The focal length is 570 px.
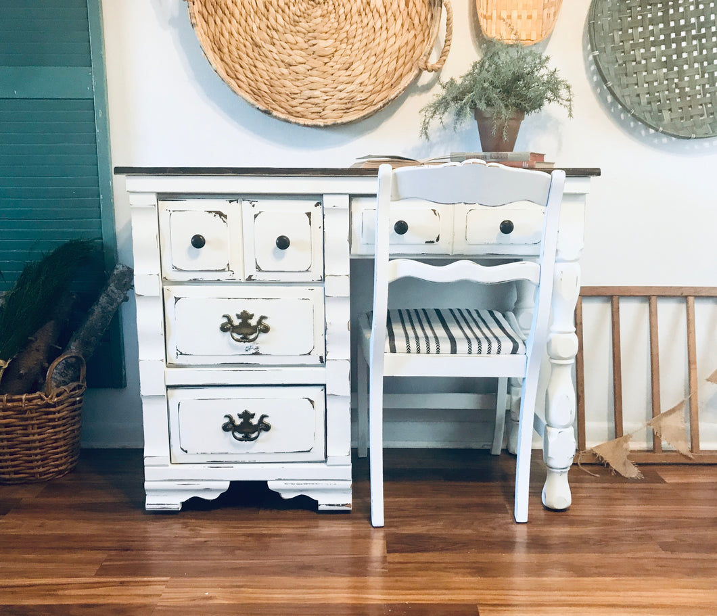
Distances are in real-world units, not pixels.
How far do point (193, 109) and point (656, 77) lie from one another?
1.43 metres

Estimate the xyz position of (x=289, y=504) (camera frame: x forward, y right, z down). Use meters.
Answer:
(1.56, -0.19, 0.53)

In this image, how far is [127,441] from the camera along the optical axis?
6.41 feet

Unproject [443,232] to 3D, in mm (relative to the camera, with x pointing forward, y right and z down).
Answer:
(1411, 209, -185)

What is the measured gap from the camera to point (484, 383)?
1936 millimetres

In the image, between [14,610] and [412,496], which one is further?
[412,496]

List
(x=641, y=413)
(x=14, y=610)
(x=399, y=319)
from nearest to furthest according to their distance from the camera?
1. (x=14, y=610)
2. (x=399, y=319)
3. (x=641, y=413)

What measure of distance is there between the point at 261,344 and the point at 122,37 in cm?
109

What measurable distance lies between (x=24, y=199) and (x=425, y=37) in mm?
1343

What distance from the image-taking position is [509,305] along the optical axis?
1.88 m

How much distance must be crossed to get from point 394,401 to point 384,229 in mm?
802

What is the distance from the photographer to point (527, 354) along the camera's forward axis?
1.40 meters

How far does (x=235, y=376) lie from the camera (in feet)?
4.76

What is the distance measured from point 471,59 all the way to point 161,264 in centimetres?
113

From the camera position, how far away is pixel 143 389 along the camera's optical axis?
1.43m

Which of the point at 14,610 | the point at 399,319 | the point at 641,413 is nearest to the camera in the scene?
the point at 14,610

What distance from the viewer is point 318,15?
171cm

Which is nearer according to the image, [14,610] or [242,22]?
[14,610]

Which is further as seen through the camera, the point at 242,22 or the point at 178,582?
the point at 242,22

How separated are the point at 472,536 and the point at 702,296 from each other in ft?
3.73

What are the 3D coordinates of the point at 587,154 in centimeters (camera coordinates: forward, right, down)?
(183, 73, -49)

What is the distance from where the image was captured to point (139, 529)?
4.72 ft

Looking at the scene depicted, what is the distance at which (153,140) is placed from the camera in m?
1.81
